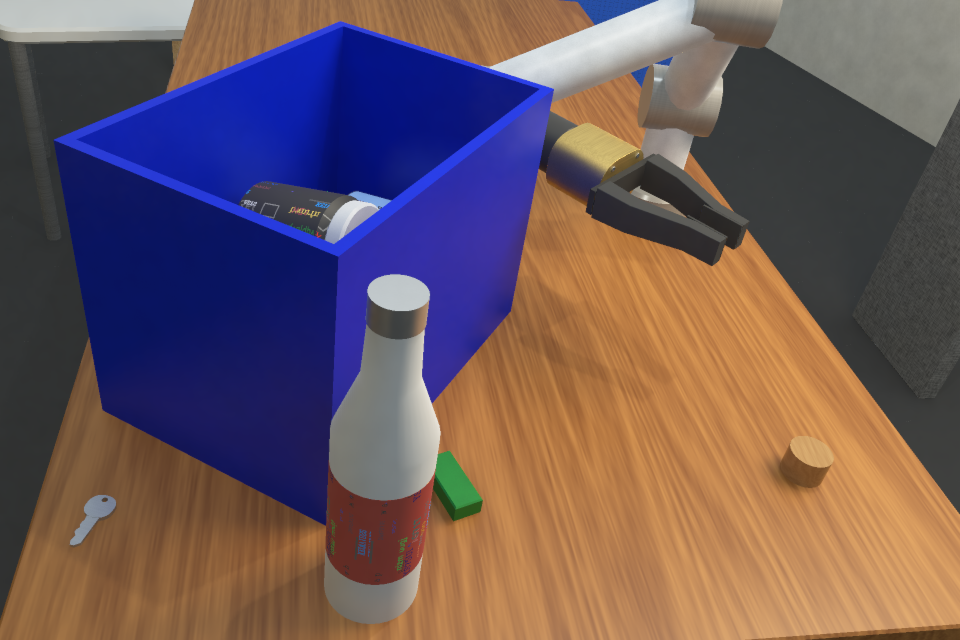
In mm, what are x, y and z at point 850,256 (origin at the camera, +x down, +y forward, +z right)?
(-167, 2255, 977)

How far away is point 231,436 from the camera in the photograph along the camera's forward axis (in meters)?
0.577

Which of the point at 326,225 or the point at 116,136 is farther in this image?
the point at 326,225

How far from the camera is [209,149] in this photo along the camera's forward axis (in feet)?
2.043

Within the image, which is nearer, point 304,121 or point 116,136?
point 116,136

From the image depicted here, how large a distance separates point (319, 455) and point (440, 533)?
10.6 centimetres

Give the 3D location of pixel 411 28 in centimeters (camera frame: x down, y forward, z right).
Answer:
(-47.0, 138.0, -11.1)

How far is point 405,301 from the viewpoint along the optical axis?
40.6 cm

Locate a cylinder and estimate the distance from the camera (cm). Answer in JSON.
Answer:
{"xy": [806, 461], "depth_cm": 66.1}

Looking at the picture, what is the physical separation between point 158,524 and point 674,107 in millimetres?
640

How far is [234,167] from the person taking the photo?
2.157 ft

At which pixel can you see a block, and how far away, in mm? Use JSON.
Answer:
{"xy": [455, 488], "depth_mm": 603}

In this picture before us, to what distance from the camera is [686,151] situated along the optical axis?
37.03 inches

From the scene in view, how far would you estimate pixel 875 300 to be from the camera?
6.358 ft

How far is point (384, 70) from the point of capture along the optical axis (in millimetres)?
724

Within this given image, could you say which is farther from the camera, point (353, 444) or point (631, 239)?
point (631, 239)

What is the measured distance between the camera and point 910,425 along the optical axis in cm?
173.1

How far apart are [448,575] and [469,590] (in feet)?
0.057

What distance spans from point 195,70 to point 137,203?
0.716m
